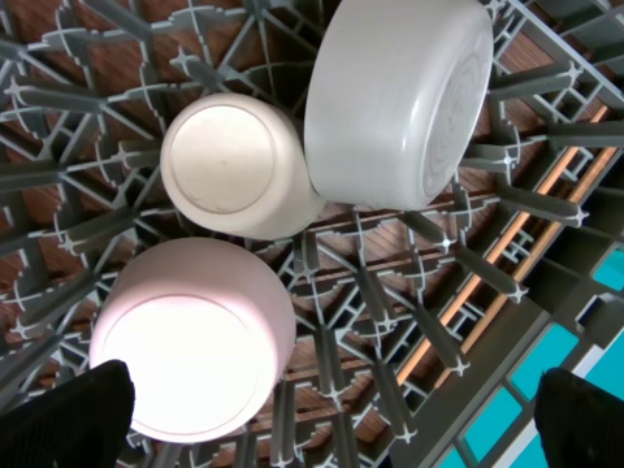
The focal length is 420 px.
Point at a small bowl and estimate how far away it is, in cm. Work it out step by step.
Location: (195, 324)
Edges: (145, 433), (238, 247)
Size in the image = √((238 − 145)² + (433 − 247)²) = 208 px
True size ≈ 11.3 cm
Depth = focal length × true size ÷ size in the image = 420 × 11.3 ÷ 208 = 22.8 cm
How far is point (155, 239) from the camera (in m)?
0.29
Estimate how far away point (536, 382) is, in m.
0.35
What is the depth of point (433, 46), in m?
0.16
